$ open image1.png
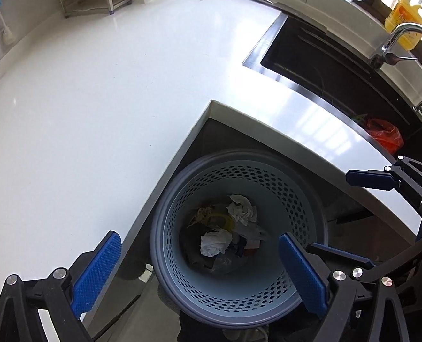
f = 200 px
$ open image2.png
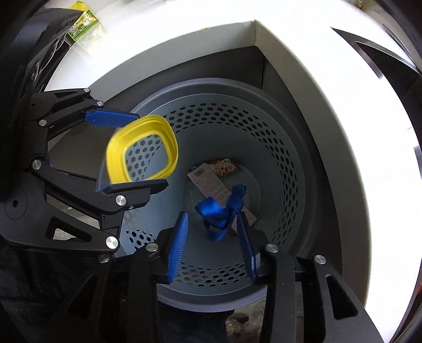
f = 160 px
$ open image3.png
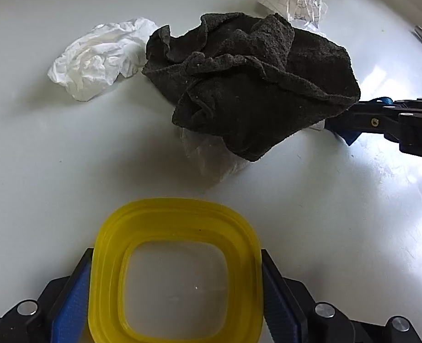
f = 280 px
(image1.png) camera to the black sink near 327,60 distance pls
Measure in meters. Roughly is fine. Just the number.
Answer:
0.47
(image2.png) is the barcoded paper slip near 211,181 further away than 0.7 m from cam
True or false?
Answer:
false
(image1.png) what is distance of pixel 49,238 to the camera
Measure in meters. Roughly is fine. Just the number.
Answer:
0.15
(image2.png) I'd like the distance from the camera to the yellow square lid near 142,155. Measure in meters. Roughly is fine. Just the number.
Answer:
0.24
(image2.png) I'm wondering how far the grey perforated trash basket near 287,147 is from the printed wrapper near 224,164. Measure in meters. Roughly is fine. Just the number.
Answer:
0.23
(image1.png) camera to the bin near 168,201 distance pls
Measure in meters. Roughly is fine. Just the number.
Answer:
0.25
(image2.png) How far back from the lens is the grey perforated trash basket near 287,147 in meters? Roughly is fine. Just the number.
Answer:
0.17
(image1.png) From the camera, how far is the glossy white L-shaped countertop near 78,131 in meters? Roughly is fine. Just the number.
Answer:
0.20
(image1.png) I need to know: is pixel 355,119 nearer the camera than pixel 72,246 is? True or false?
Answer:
false
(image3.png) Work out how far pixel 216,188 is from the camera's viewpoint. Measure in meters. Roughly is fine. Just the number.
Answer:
0.15
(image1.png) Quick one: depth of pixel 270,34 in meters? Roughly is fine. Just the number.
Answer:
0.33
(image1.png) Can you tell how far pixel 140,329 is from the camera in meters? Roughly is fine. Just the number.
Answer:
0.70
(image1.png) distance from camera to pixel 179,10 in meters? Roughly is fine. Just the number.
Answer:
0.34
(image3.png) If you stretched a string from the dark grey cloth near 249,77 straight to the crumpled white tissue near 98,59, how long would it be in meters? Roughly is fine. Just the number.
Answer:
0.10
